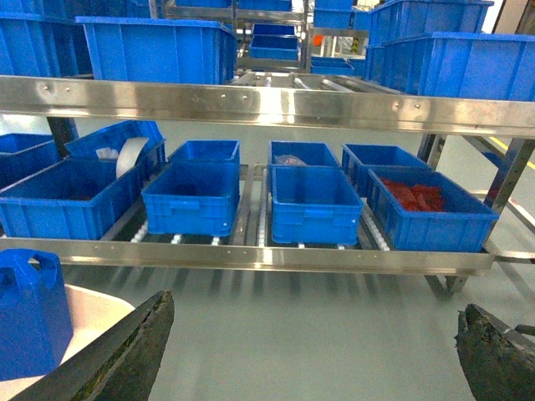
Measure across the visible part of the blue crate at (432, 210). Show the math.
Real size ≈ 46.1 cm
Edge pixels: (371, 209), (494, 212)
Apparent size = √((494 - 371)² + (212 - 209)²) = 123 px
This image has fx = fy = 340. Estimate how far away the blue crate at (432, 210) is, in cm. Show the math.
Distance = focal length · real size / apparent size = 340 · 46.1 / 123 = 127.4 cm
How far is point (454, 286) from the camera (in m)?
1.49
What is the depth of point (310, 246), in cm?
127.0
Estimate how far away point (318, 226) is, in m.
1.23
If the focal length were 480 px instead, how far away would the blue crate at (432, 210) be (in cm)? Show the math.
Distance = focal length · real size / apparent size = 480 · 46.1 / 123 = 179.9 cm
